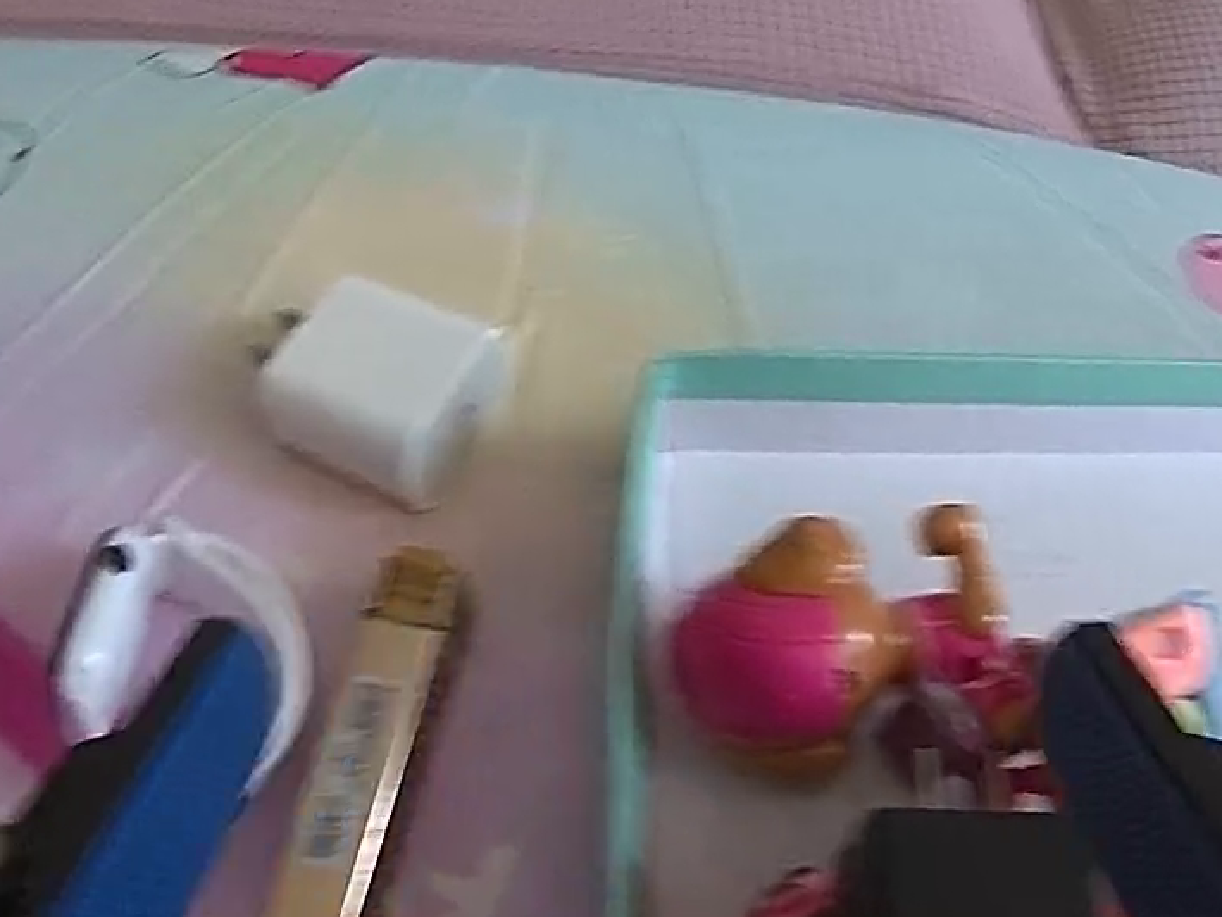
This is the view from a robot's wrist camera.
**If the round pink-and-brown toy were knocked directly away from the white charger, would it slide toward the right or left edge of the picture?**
right

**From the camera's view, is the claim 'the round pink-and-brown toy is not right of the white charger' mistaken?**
yes

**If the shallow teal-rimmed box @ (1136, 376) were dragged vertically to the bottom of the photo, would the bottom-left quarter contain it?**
no

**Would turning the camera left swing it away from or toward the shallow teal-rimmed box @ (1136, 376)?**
away from

